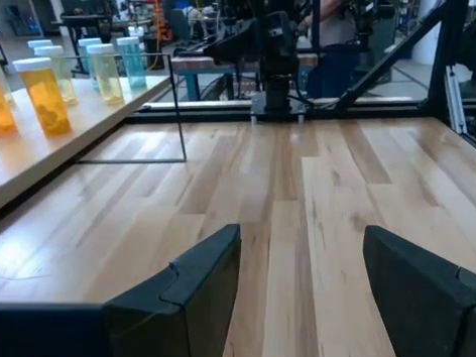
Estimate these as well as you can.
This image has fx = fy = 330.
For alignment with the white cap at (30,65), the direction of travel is left.
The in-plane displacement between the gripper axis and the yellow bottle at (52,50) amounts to 0.252m to the left and 0.071m up.
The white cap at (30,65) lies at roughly 0.252m from the camera.
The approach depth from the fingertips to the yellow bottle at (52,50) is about 0.276m.
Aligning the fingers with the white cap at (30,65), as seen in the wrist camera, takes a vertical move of 0.057m up.
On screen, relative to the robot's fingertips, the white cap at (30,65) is higher.
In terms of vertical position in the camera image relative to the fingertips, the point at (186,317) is further down.
